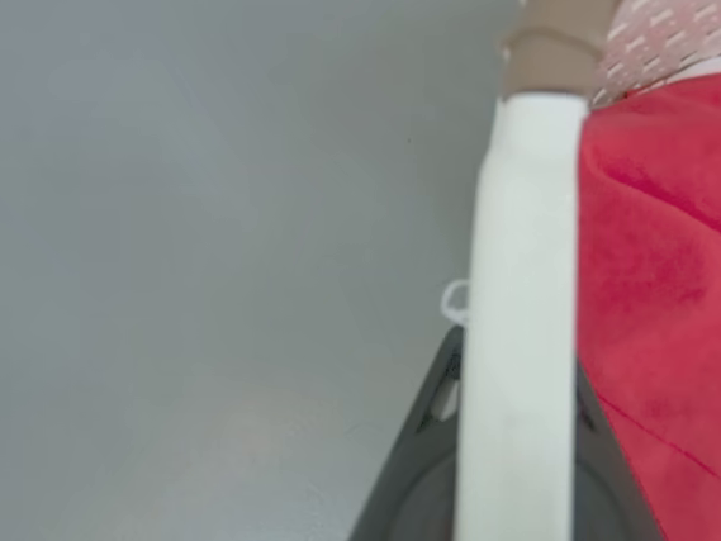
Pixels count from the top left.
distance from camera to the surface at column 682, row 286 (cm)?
11.4 cm.
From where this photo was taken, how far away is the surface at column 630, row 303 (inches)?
4.6 in or so.
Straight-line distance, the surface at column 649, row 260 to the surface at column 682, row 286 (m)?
approx 0.009 m
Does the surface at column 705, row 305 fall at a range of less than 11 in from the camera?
Yes
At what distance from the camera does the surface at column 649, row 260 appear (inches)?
Somewhere near 4.6 in.
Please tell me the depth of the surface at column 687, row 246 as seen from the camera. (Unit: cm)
I'd say 11.5 cm.
